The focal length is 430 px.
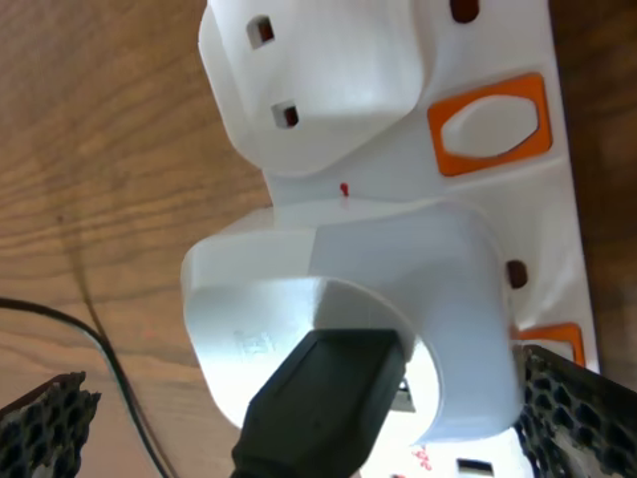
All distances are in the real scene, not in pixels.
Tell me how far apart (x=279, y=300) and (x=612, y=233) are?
0.268ft

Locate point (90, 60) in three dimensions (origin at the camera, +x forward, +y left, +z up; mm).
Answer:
(148, 82, 64)

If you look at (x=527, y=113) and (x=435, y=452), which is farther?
(x=435, y=452)

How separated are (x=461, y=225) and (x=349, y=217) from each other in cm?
2.0

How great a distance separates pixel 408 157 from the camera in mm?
92

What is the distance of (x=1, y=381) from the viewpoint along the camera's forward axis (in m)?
0.286

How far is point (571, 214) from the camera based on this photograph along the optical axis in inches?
3.56

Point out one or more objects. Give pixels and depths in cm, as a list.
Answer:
- orange switch [493,126]: 8.6 cm
- white adapter [366,306]: 7.0 cm

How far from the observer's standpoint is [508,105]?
85 mm

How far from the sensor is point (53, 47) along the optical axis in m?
0.152

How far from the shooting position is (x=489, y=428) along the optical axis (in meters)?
0.075

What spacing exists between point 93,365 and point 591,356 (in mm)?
226

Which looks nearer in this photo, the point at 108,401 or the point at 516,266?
the point at 516,266

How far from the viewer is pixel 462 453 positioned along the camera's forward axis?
0.115 m

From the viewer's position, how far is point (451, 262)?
69 millimetres

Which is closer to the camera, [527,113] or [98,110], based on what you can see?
[527,113]

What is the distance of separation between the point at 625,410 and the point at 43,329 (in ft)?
0.868

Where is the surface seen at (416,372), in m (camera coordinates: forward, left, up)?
(0.071, -0.015, -0.021)
